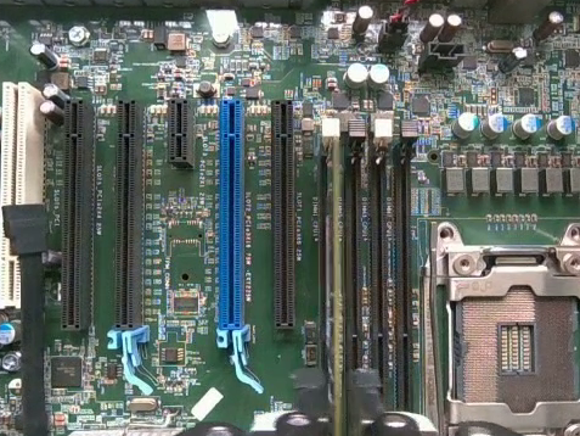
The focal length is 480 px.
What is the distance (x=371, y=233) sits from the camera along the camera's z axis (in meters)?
0.196

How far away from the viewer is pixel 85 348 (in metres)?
0.195

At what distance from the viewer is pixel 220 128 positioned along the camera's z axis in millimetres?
195

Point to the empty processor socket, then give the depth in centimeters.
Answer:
[516, 344], 19.2 centimeters

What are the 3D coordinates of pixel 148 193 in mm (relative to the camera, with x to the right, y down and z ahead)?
(-58, -10, 201)

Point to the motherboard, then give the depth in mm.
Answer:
[198,229], 199 mm

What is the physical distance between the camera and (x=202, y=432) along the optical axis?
3.88 inches

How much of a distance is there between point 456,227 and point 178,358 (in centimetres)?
12.7

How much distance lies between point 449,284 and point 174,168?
0.402 feet

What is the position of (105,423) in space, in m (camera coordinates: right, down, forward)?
(-0.074, 0.083, 0.193)

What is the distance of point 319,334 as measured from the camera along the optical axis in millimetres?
195

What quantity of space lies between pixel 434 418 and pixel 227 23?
186mm

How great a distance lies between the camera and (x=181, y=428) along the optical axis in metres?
0.192

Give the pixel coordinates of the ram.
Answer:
[339, 278]

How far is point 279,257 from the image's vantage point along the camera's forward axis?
7.64 inches

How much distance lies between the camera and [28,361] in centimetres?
18.4

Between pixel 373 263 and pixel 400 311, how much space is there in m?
0.022
